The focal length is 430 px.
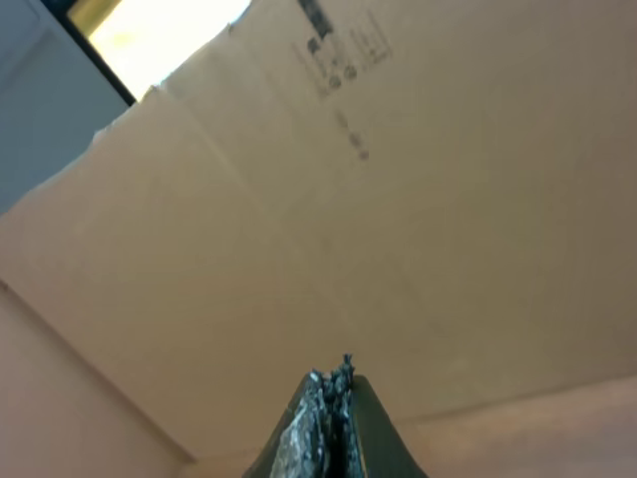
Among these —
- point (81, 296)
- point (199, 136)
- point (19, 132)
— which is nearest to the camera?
point (199, 136)

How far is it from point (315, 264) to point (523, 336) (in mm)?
355

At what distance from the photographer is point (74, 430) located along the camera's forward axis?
1055 millimetres

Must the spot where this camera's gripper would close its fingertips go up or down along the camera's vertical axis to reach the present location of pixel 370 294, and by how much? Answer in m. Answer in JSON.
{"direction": "down", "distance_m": 0.057}

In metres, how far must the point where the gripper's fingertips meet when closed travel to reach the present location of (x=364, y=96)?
0.504

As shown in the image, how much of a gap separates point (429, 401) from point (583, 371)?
0.902 ft

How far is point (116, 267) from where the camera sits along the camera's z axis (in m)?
0.851

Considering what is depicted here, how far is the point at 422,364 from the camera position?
2.502 feet

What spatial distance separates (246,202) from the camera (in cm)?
68.5

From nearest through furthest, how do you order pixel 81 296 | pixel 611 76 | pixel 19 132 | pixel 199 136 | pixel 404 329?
1. pixel 611 76
2. pixel 199 136
3. pixel 404 329
4. pixel 81 296
5. pixel 19 132

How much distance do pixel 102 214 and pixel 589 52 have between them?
77.7cm

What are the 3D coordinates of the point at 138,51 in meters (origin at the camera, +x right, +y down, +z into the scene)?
(-1.103, -1.158, 2.702)

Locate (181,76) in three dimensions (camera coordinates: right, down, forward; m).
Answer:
(-0.188, -0.224, 0.602)

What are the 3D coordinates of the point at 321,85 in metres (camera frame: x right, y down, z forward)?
(0.005, -0.198, 0.555)

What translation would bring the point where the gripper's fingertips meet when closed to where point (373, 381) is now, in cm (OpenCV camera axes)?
(10.1, 23.9, 72.6)

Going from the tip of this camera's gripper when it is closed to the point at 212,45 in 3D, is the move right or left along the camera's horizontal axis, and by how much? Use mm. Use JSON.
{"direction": "left", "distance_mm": 142}

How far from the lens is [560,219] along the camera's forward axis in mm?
557

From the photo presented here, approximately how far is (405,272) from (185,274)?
40.5cm

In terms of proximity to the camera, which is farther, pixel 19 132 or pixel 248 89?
pixel 19 132

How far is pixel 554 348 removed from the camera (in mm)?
666

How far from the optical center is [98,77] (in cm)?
266.7

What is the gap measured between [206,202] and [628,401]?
28.74 inches

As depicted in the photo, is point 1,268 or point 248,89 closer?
point 248,89

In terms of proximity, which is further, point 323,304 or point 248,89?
point 323,304

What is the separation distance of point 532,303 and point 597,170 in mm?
222

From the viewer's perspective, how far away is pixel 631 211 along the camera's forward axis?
0.525m

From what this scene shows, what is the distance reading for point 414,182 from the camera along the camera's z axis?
589mm
